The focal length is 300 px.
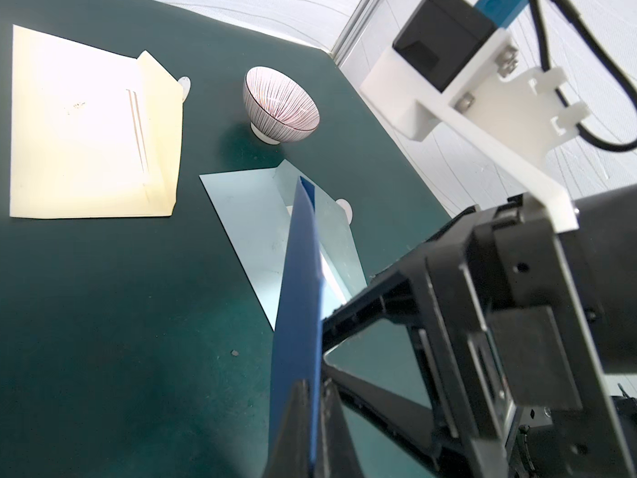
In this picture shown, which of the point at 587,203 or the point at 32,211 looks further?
the point at 32,211

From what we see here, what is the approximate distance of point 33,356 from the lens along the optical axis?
187mm

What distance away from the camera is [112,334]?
0.215 m

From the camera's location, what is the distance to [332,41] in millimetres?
745

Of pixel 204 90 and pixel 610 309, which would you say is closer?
pixel 610 309

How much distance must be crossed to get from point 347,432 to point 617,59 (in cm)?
67.4

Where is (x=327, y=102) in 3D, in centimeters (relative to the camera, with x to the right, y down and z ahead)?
(1.7, -25.6, 59.7)

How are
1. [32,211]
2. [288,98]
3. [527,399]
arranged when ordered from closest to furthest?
[527,399] < [32,211] < [288,98]

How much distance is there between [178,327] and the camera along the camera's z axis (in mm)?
241

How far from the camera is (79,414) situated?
18.7 centimetres

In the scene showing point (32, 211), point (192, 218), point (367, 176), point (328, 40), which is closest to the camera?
point (32, 211)

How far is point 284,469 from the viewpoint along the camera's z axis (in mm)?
64

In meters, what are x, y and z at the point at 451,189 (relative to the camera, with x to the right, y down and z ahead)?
(0.291, -0.103, 0.668)

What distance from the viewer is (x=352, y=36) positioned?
73.1 centimetres

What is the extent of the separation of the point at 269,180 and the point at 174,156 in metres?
0.124

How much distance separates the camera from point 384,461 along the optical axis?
28.2 cm

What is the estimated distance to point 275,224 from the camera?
13.82 inches

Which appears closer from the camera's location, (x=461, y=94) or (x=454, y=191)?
(x=461, y=94)

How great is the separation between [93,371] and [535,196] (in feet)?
0.842

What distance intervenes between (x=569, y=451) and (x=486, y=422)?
22 millimetres

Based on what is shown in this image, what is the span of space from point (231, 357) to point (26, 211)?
7.25 inches

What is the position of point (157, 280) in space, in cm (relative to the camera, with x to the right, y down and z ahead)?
(-13.2, 3.1, 25.0)

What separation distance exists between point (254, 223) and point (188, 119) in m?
0.150
